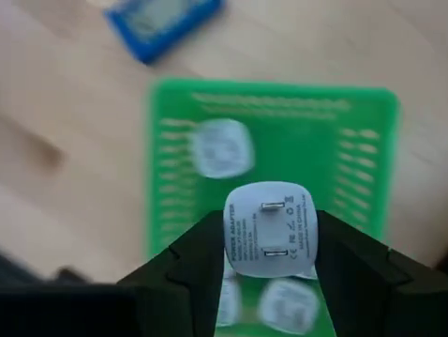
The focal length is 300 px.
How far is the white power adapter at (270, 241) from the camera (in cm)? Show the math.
True size ≈ 2.9 cm
Endpoints: (270, 181), (270, 277)
Size in the image = 277 - 181 = 96 px
Distance from the camera = focal length * true size / size in the image = 300 * 2.9 / 96 = 9.1 cm
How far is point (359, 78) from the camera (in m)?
0.188
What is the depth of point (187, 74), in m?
0.195
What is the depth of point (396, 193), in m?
0.197
